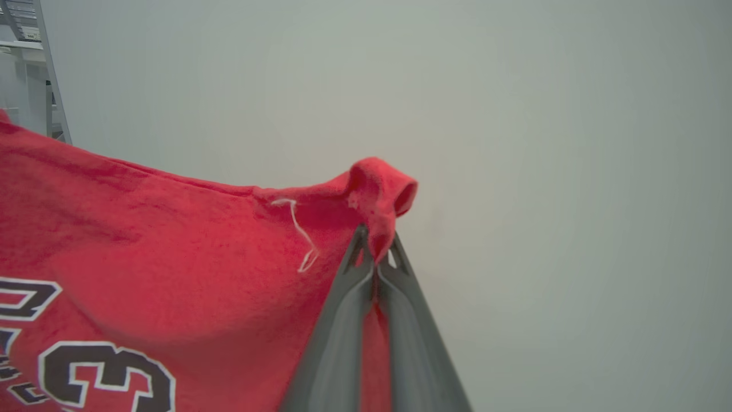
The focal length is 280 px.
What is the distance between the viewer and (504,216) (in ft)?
1.130

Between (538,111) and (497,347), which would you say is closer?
(538,111)

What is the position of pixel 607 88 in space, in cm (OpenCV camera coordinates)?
(25.9, -12.4, 28.5)

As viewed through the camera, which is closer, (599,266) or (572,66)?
(572,66)

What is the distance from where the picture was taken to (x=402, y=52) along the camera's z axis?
0.339 metres

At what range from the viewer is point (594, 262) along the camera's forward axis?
0.328 m

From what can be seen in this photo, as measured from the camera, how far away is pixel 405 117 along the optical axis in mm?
355

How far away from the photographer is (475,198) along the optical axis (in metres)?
0.352

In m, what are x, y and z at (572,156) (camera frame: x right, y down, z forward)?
(0.232, -0.055, 0.305)

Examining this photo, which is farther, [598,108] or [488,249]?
[488,249]

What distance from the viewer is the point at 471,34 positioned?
0.315m

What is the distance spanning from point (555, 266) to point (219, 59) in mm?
558

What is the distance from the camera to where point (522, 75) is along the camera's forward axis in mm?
305

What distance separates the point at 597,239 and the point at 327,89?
385mm

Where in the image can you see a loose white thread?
(301, 234)

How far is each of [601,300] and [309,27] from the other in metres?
0.514

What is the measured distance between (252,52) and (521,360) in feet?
1.941

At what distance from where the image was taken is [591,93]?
0.290m
